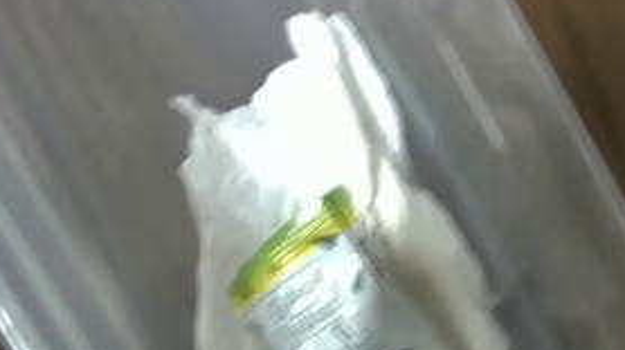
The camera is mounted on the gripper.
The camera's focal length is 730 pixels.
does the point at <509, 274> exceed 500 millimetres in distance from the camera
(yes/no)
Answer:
No
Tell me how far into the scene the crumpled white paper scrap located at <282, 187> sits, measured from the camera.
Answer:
233 millimetres
